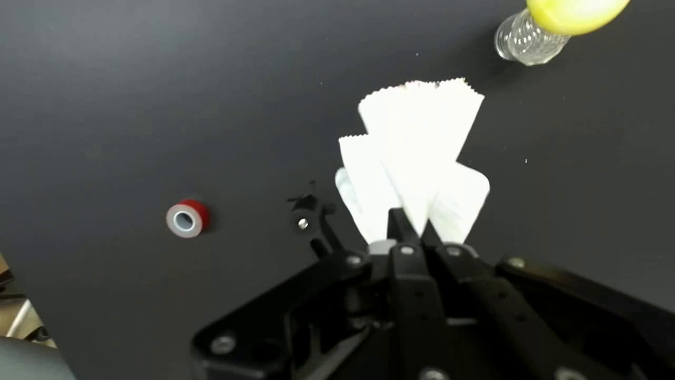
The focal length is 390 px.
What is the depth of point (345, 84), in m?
0.483
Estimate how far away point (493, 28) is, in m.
0.447
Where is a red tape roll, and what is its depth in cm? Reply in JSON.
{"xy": [188, 212], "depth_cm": 53.9}
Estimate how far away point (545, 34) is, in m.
0.338
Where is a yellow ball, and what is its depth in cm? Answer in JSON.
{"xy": [572, 17], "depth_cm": 28.5}
